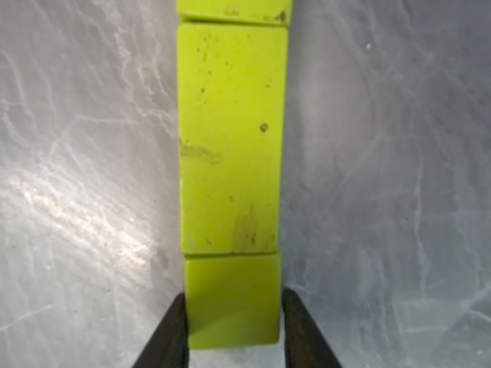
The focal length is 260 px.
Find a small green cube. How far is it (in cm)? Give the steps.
Position in the image: (233, 277)
Edges: (186, 303), (280, 300)
Span in pixels = sqrt((280 - 186)^2 + (303 - 300)^2) = 94 px
Physical span: about 3.0 cm
Depth = focal length * physical span / span in pixels = 260 * 3.0 / 94 = 8.3 cm
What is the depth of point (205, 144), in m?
0.07
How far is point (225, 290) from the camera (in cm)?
8.2
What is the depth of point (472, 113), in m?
0.09
